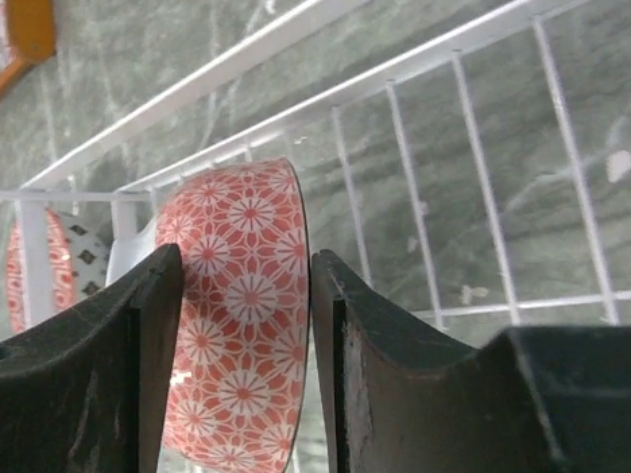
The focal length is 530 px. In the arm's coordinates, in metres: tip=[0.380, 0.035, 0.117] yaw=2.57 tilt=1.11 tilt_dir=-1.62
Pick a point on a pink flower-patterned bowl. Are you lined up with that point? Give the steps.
Pink flower-patterned bowl: pixel (237, 321)
Spot straight below the gripper: (256, 254)
Offset right in the image ≈ 0.001 m
Offset up in the image ≈ -0.017 m
Image right, in the arm's axes = (cos(yaw), sin(yaw)) = (cos(2.57), sin(2.57)) = (-0.841, 0.541)
Image up, in the arm's axes = (-sin(yaw), cos(yaw)) = (-0.541, -0.841)
Move = offset right × image right + offset up × image up = 0.001 × (-0.841, 0.541) + (-0.017) × (-0.541, -0.841) = (0.008, 0.015) m
New position = tip + move = (0.380, 0.035) + (0.008, 0.015) = (0.388, 0.050) m
Length of the move = √(0.008² + 0.015²) = 0.017 m
Lined up (within 0.02 m)? 0.017 < 0.02, so yes
